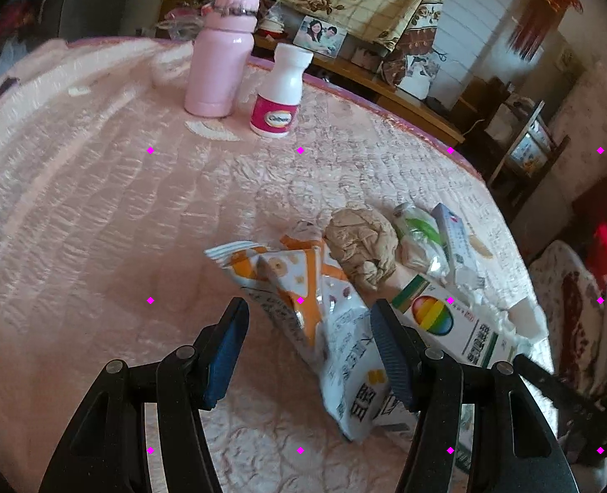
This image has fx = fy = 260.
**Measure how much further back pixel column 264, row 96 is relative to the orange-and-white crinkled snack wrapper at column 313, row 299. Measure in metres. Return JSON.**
{"answer_m": 0.105}

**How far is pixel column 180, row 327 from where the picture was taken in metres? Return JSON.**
{"answer_m": 0.126}

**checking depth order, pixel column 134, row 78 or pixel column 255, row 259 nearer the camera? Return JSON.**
{"answer": "pixel column 255, row 259"}

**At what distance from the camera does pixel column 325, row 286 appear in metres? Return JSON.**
{"answer_m": 0.137}

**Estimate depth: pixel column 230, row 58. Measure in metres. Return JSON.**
{"answer_m": 0.206}

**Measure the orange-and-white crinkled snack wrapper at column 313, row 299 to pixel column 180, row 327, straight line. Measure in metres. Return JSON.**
{"answer_m": 0.076}

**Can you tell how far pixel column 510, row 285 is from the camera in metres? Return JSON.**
{"answer_m": 0.289}

